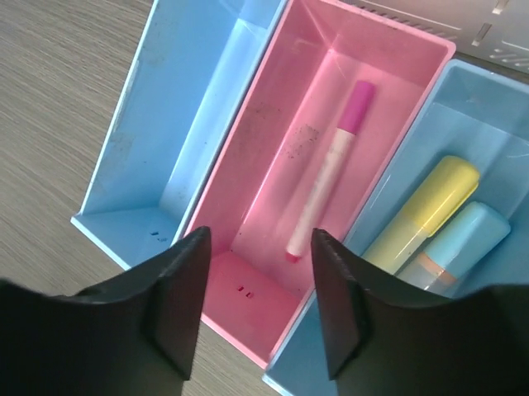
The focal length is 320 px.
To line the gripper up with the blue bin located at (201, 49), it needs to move 0.041 m to the left.
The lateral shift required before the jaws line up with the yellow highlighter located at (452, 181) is 0.100 m to the right.
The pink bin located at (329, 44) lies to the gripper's right.
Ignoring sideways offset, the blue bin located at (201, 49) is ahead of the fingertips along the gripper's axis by 0.132 m.
